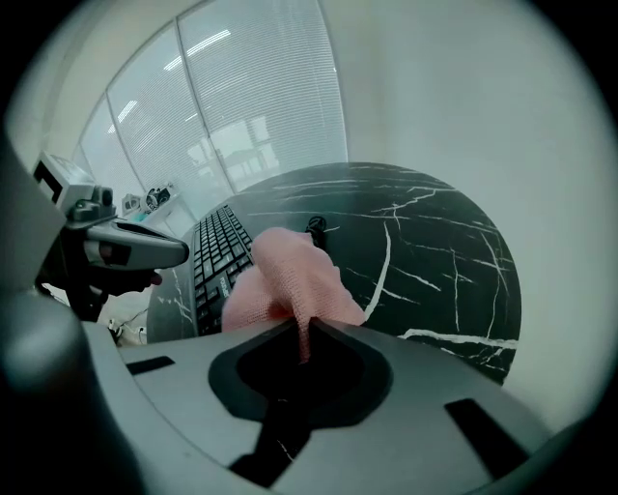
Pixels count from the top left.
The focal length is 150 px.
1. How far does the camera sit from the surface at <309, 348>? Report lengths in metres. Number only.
0.099
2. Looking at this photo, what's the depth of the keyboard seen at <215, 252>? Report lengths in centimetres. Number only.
22.6
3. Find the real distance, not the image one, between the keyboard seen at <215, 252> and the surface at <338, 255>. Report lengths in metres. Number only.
0.203
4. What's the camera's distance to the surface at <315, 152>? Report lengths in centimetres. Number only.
106.7
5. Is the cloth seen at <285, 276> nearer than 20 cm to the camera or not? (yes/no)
Yes
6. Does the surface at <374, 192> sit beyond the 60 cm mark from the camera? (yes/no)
No
